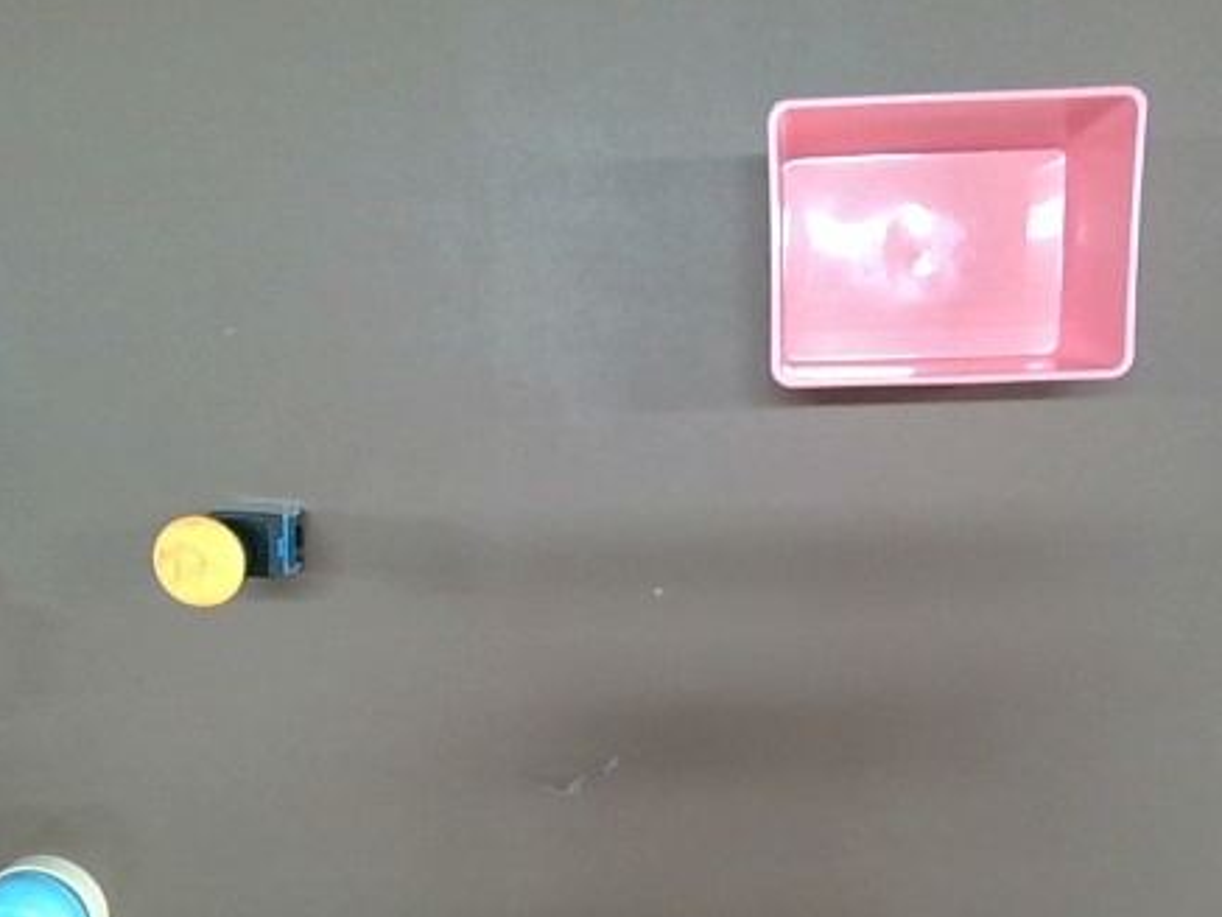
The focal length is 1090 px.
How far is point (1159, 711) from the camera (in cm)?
53.3
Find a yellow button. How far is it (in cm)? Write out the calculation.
Position in the image: (199, 554)
Edges: (199, 515), (199, 605)
Span in the image = 605 - 515 = 90 px
Physical span ≈ 3.8 cm
Distance = focal length * physical span / span in the image = 1090 * 3.8 / 90 = 46.0 cm
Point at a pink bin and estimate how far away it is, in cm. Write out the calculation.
Position in the image: (957, 233)
Edges: (773, 242), (1136, 233)
Span in the image = sqrt((1136 - 773)^2 + (242 - 233)^2) = 363 px
Physical span ≈ 15.3 cm
Distance = focal length * physical span / span in the image = 1090 * 15.3 / 363 = 45.9 cm
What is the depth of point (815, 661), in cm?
53.5
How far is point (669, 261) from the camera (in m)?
0.50
